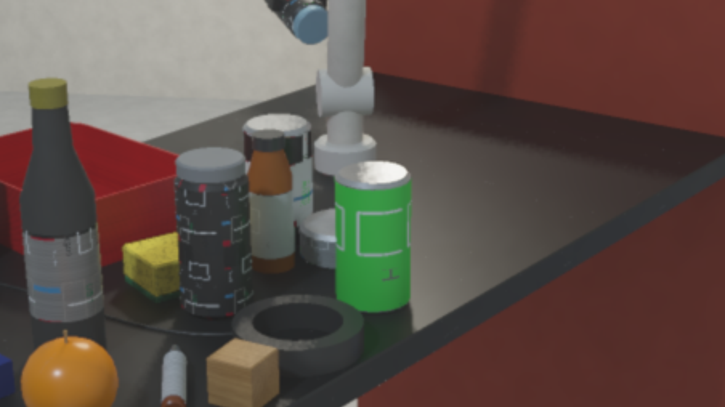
The bottle near (271, 204) from the marker near (174, 386), distance? Round it.
Answer: ~1 ft
The jar near (300, 10) from the can near (372, 236), distance? Round it.
Answer: ~3 ft
Pixel (533, 177) from pixel (303, 153), distance? Round it.
Answer: ~1 ft
Pixel (643, 2) from pixel (299, 279), distance? Round it.
Answer: ~2 ft
Pixel (226, 124) from pixel (408, 282), distance? Round it.
Answer: ~2 ft
How much distance separates the camera from the bottle near (271, 204)? Round it.
Answer: ~4 ft
Seen from the camera, which is farther off, the jar near (300, 10) or the marker near (174, 386)?
Answer: the jar
